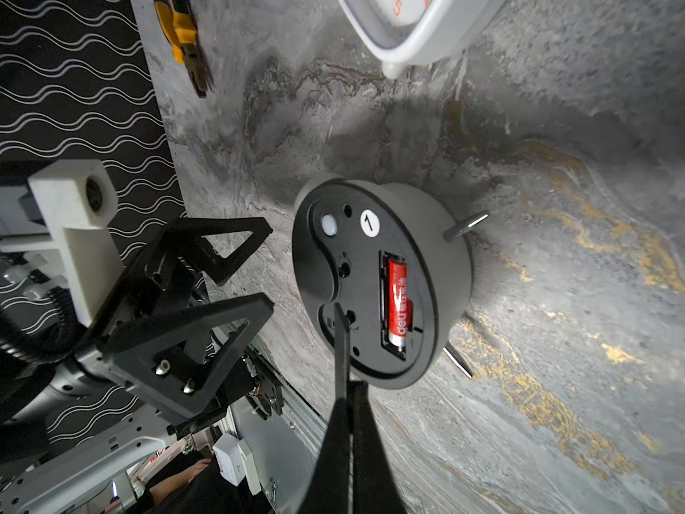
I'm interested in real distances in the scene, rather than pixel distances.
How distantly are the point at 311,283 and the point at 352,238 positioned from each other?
0.180 ft

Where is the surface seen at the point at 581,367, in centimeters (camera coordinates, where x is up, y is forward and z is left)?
(-5.0, 13.5, -11.6)

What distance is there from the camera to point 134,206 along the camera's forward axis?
645 mm

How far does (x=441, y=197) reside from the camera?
16.6 centimetres

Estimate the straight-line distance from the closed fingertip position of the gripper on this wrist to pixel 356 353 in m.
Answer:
0.094

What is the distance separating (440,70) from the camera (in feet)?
0.478

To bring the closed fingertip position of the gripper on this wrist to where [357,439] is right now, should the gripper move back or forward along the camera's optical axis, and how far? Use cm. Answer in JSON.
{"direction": "back", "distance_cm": 2.2}

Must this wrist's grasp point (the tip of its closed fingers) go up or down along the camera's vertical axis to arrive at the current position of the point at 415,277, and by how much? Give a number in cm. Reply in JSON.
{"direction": "up", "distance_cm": 4.0}

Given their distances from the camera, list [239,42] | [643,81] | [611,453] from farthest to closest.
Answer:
[239,42], [611,453], [643,81]

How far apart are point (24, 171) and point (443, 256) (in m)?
0.232

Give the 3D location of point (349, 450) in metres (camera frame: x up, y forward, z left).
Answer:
(-0.045, 0.072, -0.002)

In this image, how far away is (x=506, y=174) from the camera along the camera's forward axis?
136 mm

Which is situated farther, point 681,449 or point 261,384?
point 261,384

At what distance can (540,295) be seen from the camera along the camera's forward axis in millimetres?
140

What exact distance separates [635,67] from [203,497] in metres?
1.587

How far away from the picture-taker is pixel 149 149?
2.100 ft

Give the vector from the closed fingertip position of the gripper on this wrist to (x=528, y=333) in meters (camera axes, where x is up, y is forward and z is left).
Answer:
(0.011, 0.054, -0.095)

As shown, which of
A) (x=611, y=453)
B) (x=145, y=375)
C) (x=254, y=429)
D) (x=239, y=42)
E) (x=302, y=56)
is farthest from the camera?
(x=254, y=429)

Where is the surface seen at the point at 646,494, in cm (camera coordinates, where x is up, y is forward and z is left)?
(-10.4, 13.0, -14.2)

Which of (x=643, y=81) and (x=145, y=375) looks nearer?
(x=643, y=81)

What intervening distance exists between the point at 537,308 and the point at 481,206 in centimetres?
5.6

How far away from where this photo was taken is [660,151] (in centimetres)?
9.6

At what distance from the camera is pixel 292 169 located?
27.8 centimetres

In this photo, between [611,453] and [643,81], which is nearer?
[643,81]

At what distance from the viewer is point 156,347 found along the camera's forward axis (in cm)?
17.1

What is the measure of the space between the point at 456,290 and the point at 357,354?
7.9cm

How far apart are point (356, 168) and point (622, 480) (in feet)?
0.722
